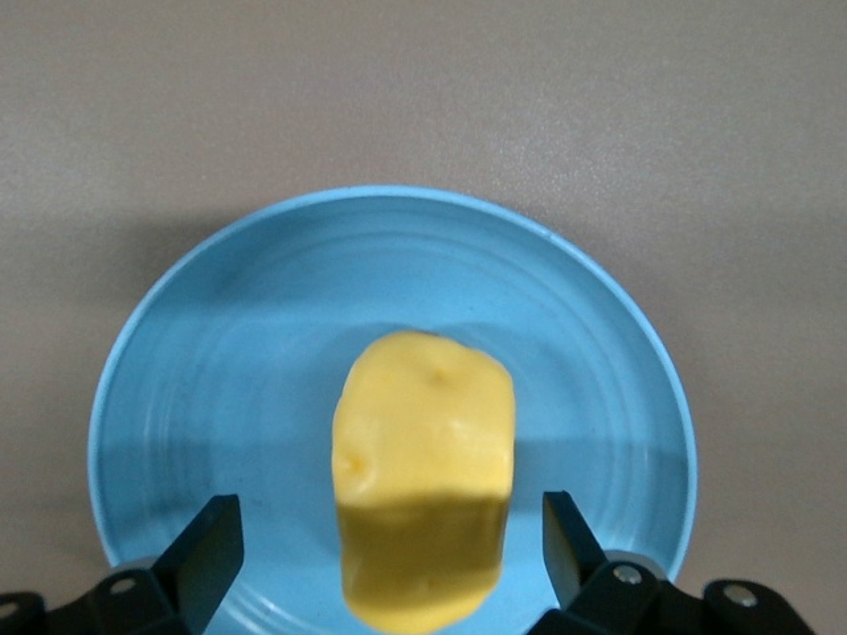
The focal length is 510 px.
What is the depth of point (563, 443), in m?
0.18
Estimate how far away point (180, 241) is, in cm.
17.5
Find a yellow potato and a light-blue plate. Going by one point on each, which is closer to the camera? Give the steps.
Yellow potato: pixel (424, 450), depth ~ 14.6 cm
Light-blue plate: pixel (199, 371), depth ~ 17.5 cm
Comparison: 14.6 < 17.5
Closer: yellow potato
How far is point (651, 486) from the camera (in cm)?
17.2
